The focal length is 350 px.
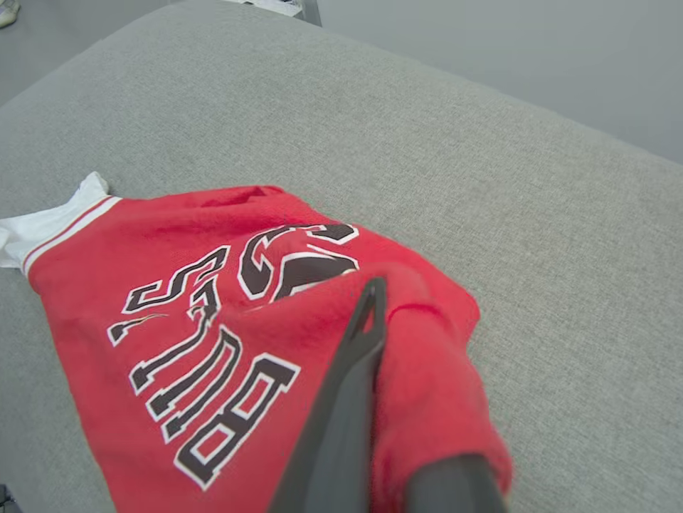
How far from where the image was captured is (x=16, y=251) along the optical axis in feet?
0.937

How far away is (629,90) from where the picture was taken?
400mm

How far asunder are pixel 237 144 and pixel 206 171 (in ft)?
0.121

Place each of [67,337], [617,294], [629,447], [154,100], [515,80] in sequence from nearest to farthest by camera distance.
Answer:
[629,447], [617,294], [67,337], [154,100], [515,80]

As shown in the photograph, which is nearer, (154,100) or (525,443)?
(525,443)

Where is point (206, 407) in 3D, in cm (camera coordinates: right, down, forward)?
(-6.5, 7.4, 17.5)

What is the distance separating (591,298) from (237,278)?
224 millimetres

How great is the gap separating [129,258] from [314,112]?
19.9cm

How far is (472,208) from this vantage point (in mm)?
255

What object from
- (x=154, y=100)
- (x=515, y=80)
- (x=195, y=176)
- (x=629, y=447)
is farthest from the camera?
(x=515, y=80)

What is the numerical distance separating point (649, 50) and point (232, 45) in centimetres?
48.3

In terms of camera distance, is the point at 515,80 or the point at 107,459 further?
the point at 515,80

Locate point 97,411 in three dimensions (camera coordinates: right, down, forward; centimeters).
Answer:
(-13.5, 8.6, 20.2)

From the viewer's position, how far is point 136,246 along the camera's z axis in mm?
258

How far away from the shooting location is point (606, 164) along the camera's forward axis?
26.8cm

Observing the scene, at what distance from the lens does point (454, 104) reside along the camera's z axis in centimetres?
32.0

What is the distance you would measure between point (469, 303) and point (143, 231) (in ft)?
0.758

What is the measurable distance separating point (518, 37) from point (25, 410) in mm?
662

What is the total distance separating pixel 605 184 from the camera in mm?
257

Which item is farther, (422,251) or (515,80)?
(515,80)

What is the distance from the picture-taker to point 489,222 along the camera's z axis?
0.247 m

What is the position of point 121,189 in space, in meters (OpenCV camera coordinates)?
(-0.192, -0.058, 0.320)

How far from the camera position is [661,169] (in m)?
0.265
